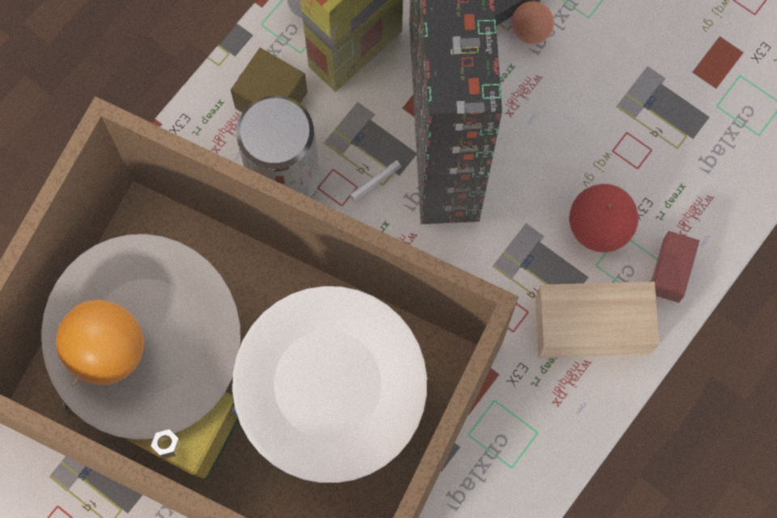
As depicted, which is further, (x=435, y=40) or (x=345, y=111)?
(x=345, y=111)

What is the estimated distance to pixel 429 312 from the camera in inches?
53.24

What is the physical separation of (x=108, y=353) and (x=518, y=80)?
47.8 centimetres

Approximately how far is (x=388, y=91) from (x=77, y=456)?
1.459 ft

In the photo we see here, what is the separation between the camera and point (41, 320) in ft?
4.430

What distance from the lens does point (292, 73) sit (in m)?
1.399

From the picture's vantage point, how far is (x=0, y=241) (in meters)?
2.141

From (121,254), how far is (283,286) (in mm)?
177

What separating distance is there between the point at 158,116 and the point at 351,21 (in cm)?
22.3

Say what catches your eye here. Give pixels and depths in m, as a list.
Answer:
- nut [161,439]: 1.250 m
- block [674,265]: 1.372 m

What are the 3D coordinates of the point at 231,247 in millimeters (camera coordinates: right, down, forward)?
(-142, -11, 1403)

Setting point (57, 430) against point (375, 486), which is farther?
point (375, 486)

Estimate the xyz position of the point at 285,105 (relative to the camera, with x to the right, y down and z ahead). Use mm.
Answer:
(-87, -130, 1313)

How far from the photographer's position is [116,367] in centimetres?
122.5

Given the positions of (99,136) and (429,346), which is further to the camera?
(429,346)

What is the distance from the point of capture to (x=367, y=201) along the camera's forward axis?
1.418 metres

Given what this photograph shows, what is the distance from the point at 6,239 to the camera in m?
2.141

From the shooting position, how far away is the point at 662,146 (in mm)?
1433
